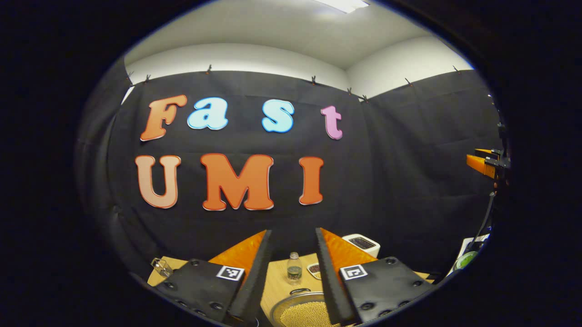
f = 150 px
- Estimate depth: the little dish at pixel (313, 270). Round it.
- The estimated depth of the little dish at pixel (313, 270) from the camera is 49 centimeters.
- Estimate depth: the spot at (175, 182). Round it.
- The estimated depth of the spot at (175, 182) from the camera is 43 centimeters.
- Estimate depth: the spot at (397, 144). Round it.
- The estimated depth of the spot at (397, 144) from the camera is 69 centimeters.
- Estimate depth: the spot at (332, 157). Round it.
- The estimated depth of the spot at (332, 157) from the camera is 72 centimeters.
